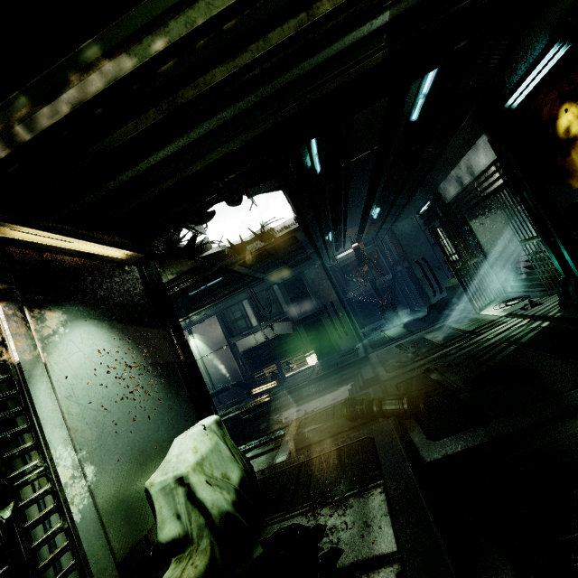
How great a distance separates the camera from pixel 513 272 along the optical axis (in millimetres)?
9672

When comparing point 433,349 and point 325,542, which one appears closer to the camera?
point 325,542

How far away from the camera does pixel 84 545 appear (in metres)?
1.95

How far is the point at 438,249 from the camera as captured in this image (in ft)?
41.9

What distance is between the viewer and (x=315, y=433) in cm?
573

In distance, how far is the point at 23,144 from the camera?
2.02m

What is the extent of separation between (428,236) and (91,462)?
14076 mm

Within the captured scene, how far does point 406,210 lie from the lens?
11750 millimetres

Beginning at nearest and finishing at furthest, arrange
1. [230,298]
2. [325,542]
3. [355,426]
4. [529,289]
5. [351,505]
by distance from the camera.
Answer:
[325,542] < [351,505] < [355,426] < [529,289] < [230,298]

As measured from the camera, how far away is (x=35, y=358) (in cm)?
220

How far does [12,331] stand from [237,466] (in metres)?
2.16

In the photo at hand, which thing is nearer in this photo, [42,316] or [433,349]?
[42,316]

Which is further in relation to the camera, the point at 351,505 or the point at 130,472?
the point at 130,472

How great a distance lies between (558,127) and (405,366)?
553 centimetres

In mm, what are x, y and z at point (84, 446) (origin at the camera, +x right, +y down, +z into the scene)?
(-1604, 1235, 2266)

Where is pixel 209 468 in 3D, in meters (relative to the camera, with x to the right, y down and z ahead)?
(-0.67, 1.51, 2.44)

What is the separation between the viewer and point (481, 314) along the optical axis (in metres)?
8.62

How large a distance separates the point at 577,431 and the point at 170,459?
379cm

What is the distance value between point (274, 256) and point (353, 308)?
9.80m

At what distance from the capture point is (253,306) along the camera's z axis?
14.9 metres

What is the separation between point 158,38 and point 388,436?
12.6 feet

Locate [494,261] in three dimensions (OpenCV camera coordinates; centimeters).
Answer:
(699, -94, 984)

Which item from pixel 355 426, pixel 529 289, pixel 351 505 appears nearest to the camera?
pixel 351 505
